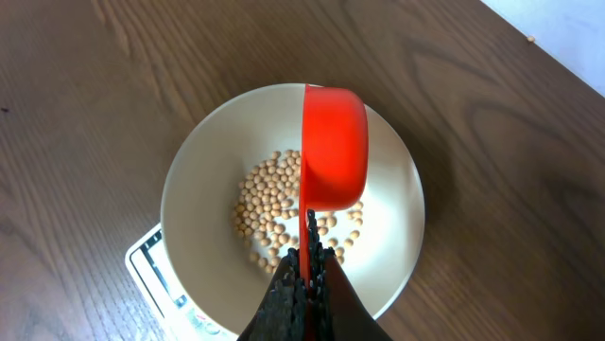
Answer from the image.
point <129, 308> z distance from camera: 28.2 cm
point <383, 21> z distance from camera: 34.4 cm
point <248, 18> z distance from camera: 35.6 cm
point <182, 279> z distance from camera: 18.8 cm
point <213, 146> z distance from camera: 22.6 cm
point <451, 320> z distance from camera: 26.3 cm
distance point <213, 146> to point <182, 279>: 9.3 cm
